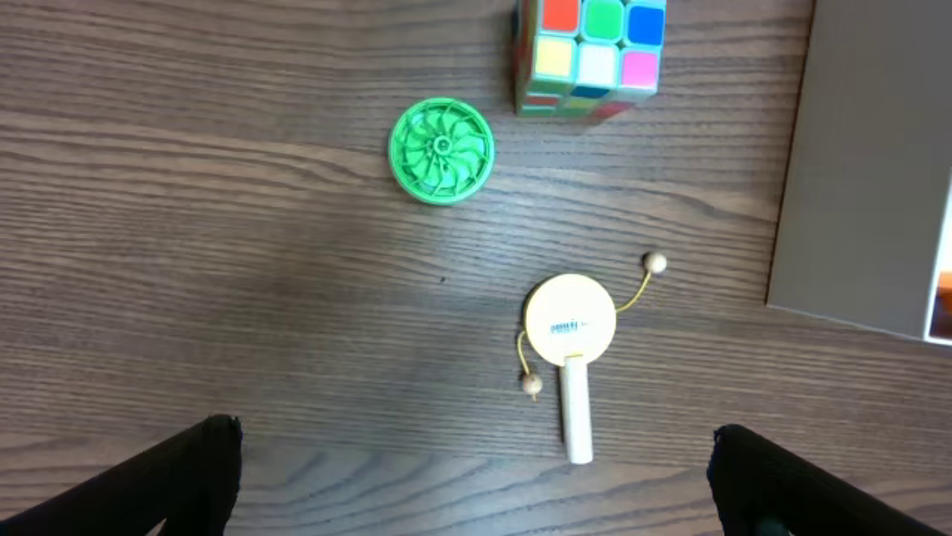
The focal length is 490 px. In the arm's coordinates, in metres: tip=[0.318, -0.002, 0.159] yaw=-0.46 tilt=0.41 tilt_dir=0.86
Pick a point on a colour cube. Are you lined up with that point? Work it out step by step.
Colour cube: pixel (589, 42)
Where the gripper would land: (442, 312)
Gap right in the image ≈ 0.059 m
Gap up in the image ≈ 0.123 m
Image right, in the arm's axes = (cos(yaw), sin(yaw)) = (cos(-0.46), sin(-0.46)) = (0.896, -0.444)
Image up, in the arm's axes = (-sin(yaw), cos(yaw)) = (0.444, 0.896)
Move = gap right × image right + gap up × image up = 0.059 × (0.896, -0.444) + 0.123 × (0.444, 0.896) = (0.107, 0.084) m
New position = tip + move = (0.318, -0.002) + (0.107, 0.084) = (0.425, 0.082) m
Length of the move = √(0.107² + 0.084²) = 0.136 m
Lined up (within 0.02 m)? 0.136 ≥ 0.02, so no
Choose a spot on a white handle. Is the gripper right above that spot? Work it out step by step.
White handle: pixel (576, 414)
Where the gripper would land: (442, 312)
Gap right in the image ≈ 0.072 m
Gap up in the image ≈ -0.055 m
Image right, in the arm's axes = (cos(yaw), sin(yaw)) = (cos(-0.46), sin(-0.46)) = (0.896, -0.444)
Image up, in the arm's axes = (-sin(yaw), cos(yaw)) = (0.444, 0.896)
Move = gap right × image right + gap up × image up = 0.072 × (0.896, -0.444) + (-0.055) × (0.444, 0.896) = (0.040, -0.081) m
New position = tip + move = (0.318, -0.002) + (0.040, -0.081) = (0.358, -0.083) m
Length of the move = √(0.040² + (-0.081)²) = 0.090 m
Lined up (within 0.02 m)? 0.090 ≥ 0.02, so no
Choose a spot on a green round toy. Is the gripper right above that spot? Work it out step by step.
Green round toy: pixel (441, 136)
Where the gripper would land: (442, 312)
Gap right in the image ≈ -0.003 m
Gap up in the image ≈ 0.089 m
Image right, in the arm's axes = (cos(yaw), sin(yaw)) = (cos(-0.46), sin(-0.46)) = (0.896, -0.444)
Image up, in the arm's axes = (-sin(yaw), cos(yaw)) = (0.444, 0.896)
Move = gap right × image right + gap up × image up = -0.003 × (0.896, -0.444) + 0.089 × (0.444, 0.896) = (0.037, 0.081) m
New position = tip + move = (0.318, -0.002) + (0.037, 0.081) = (0.355, 0.079) m
Length of the move = √(0.037² + 0.081²) = 0.089 m
Lined up (within 0.02 m)? 0.089 ≥ 0.02, so no
